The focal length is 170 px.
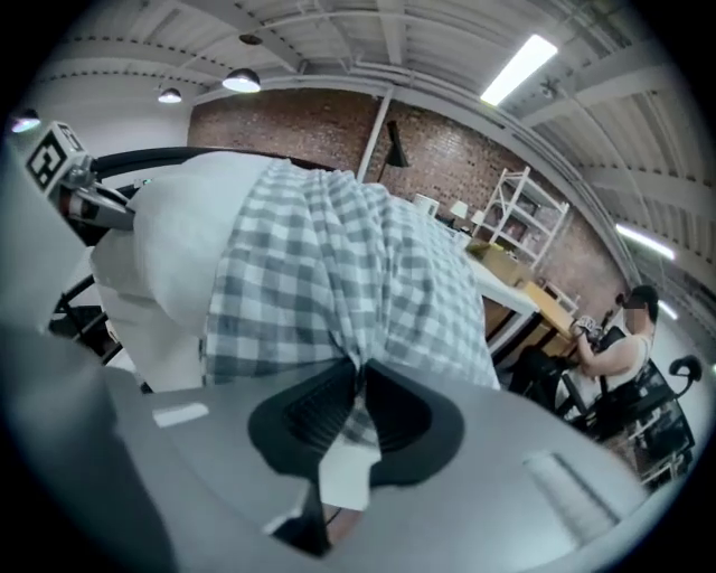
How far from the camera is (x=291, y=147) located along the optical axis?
259.0 centimetres

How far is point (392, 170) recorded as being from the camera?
8.050 ft

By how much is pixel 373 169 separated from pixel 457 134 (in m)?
1.48

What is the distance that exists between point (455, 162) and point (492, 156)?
0.65 meters

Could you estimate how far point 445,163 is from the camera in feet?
7.17

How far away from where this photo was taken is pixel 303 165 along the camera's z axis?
51.91 inches

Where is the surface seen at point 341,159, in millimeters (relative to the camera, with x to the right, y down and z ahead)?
(-313, -2065, 2544)

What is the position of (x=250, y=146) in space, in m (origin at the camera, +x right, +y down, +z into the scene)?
(-2.391, -2.899, 2.704)

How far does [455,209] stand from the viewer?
1.85 metres

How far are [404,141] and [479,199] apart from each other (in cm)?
153.2

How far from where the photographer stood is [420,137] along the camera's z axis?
6.862 feet

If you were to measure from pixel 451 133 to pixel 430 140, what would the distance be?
0.36 meters

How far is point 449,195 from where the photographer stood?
2392 mm

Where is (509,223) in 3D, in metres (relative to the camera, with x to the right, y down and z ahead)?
(2.542, -0.950, 2.229)

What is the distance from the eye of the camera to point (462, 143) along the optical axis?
1.96m

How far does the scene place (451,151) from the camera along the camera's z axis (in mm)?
2069
